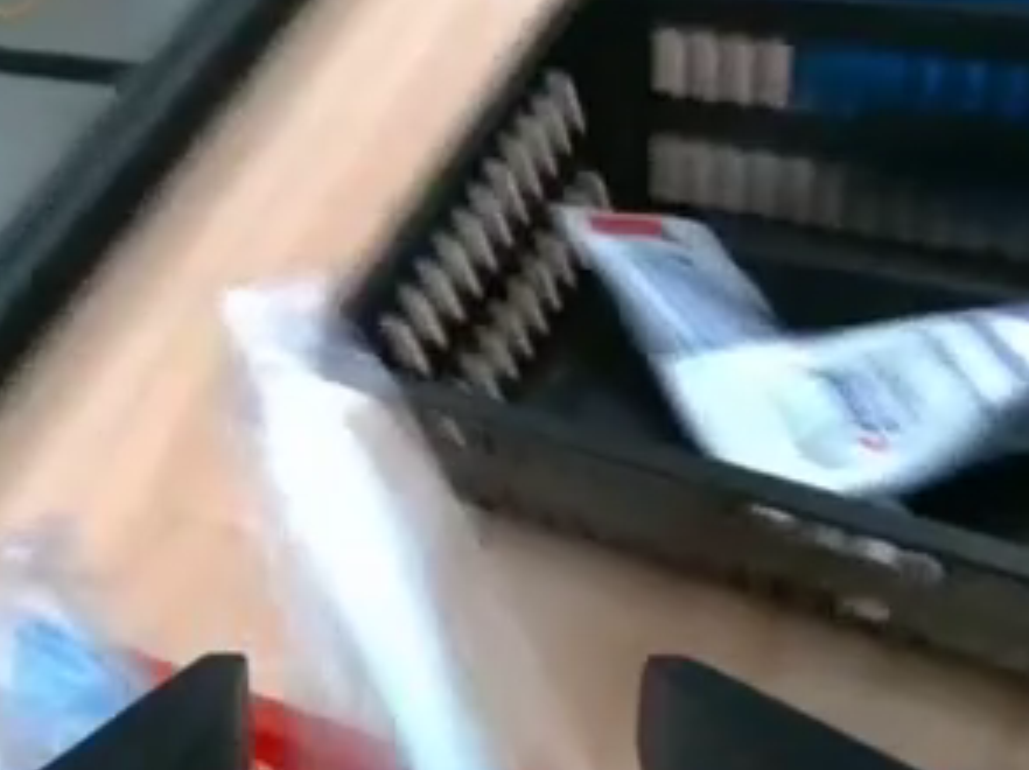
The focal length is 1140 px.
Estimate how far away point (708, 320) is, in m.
0.204
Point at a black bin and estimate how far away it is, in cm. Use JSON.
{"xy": [936, 155], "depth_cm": 20.9}
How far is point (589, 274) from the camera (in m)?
0.238
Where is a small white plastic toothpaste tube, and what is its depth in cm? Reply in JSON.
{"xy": [866, 407], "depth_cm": 17.8}
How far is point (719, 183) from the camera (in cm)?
23.4
